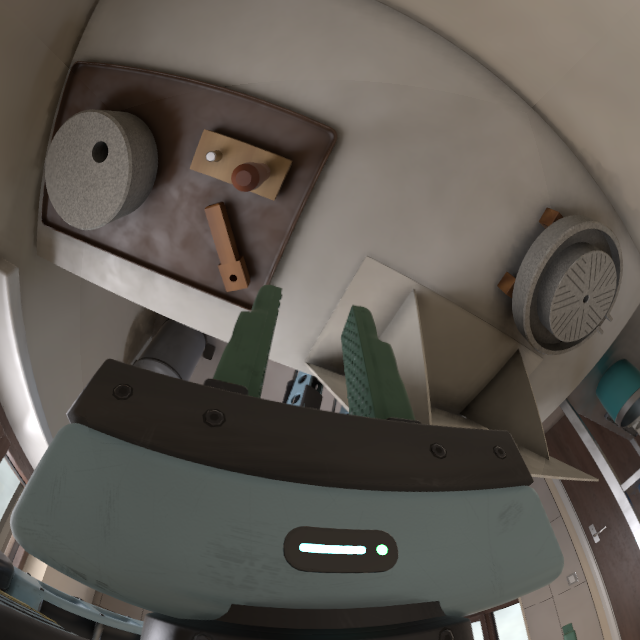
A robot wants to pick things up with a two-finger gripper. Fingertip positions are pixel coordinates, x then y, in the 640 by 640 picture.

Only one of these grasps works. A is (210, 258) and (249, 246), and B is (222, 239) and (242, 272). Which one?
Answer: A

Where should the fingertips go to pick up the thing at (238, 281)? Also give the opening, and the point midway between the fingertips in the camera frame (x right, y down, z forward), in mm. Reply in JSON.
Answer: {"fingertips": [[212, 249], [243, 241]], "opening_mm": 43, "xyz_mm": [-118, -95, 371]}

